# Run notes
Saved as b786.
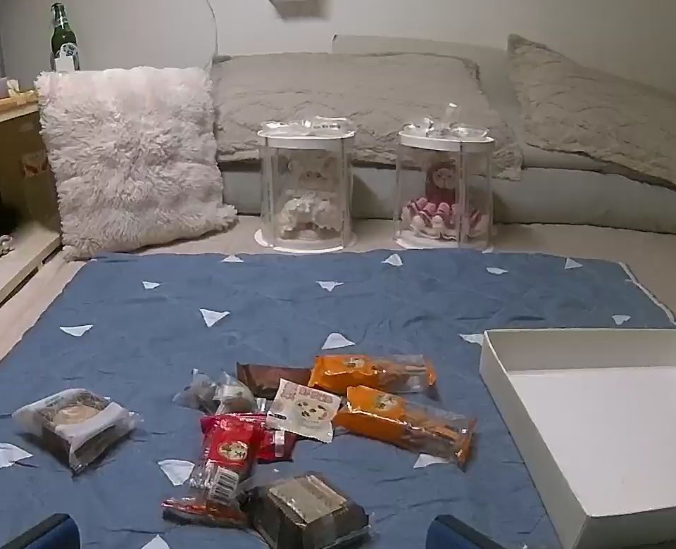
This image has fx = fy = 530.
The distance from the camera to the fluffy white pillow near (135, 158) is eight hundred seventy millimetres.
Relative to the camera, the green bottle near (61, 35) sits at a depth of one thousand two hundred one millimetres.
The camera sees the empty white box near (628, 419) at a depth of four hundred ninety-one millimetres.
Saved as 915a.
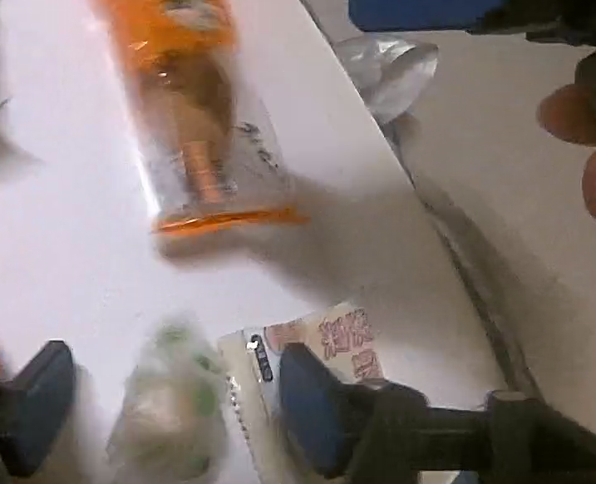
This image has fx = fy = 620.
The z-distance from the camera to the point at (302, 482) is two hundred millimetres.
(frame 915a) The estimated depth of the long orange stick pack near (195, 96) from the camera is two hundred eight millimetres.
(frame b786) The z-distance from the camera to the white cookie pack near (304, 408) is four hundred eighty-six millimetres.
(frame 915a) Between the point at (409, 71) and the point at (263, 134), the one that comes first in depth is the point at (263, 134).
